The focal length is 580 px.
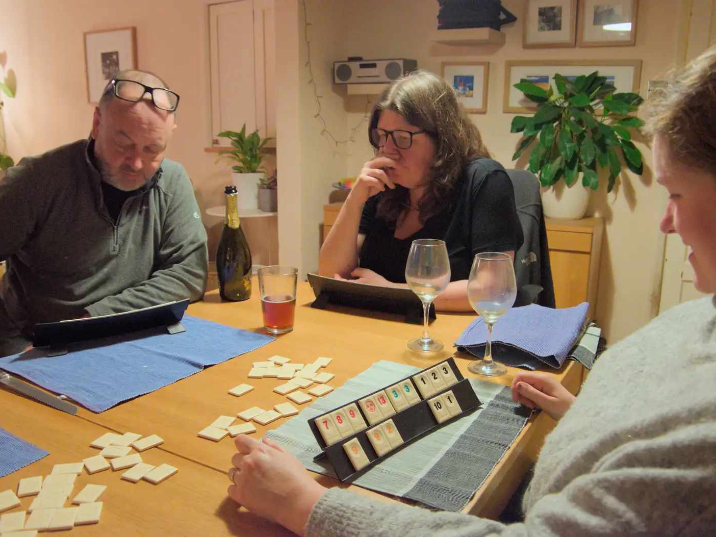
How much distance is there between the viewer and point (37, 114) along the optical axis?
5.07m

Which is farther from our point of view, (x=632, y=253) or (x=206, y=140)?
(x=206, y=140)

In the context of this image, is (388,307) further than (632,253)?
No

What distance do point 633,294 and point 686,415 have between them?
10.2 ft

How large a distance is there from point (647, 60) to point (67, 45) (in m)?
4.33

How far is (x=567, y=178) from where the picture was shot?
3.18m

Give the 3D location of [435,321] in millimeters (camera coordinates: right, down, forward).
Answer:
(205, 138, 1534)

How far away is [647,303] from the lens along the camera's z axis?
3.40 metres

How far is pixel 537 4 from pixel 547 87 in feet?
1.53

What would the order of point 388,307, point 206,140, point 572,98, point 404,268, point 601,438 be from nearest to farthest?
1. point 601,438
2. point 388,307
3. point 404,268
4. point 572,98
5. point 206,140

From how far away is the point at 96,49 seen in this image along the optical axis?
15.1 feet

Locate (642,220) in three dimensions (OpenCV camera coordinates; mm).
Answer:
(1620, -276, 3328)

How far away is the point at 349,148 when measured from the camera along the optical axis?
13.3 feet

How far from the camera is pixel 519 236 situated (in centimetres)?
186

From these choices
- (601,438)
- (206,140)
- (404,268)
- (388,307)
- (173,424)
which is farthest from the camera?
(206,140)

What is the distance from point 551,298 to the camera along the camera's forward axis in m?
2.13

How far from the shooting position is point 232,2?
3.87 m

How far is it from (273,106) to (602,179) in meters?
2.13

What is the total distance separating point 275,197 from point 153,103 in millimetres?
2105

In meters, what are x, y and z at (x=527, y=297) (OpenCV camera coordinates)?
(0.53, 0.09, 1.84)

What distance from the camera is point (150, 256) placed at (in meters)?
1.87

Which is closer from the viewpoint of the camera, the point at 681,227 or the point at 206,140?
the point at 681,227

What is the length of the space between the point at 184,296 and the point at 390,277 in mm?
666
